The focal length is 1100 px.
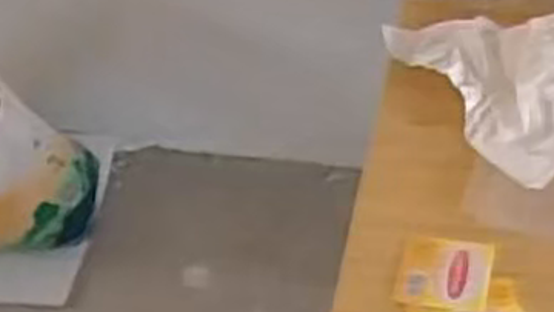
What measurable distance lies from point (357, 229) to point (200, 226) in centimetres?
80.6

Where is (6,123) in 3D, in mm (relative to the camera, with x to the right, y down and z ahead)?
(-289, -35, 1204)

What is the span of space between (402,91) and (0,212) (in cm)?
75.9

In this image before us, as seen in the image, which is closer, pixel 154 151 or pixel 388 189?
pixel 388 189

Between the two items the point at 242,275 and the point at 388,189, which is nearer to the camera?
the point at 388,189

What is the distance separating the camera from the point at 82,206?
143.7cm

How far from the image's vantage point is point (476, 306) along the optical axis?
54.2cm

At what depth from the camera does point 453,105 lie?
619 millimetres

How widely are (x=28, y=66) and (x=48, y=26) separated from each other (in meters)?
0.059

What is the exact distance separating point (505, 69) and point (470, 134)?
0.042 metres

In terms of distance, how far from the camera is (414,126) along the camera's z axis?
2.036 feet

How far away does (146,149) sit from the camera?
150.5cm

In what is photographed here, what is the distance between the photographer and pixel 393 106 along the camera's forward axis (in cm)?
63.3

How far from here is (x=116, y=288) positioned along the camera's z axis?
139.6cm

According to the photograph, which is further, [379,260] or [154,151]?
[154,151]

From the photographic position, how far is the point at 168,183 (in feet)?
4.828

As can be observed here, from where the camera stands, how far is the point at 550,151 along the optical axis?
0.590 m

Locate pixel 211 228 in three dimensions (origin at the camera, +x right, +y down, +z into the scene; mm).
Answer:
(-80, 89, 1372)

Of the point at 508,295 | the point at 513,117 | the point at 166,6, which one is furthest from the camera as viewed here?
the point at 166,6

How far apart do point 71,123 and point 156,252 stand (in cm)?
22.4

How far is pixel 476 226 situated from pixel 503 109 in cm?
7.2

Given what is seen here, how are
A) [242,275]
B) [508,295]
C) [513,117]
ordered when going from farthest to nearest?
[242,275], [513,117], [508,295]

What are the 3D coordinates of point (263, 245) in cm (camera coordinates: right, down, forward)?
(-1.5, 10.4, 129.8)
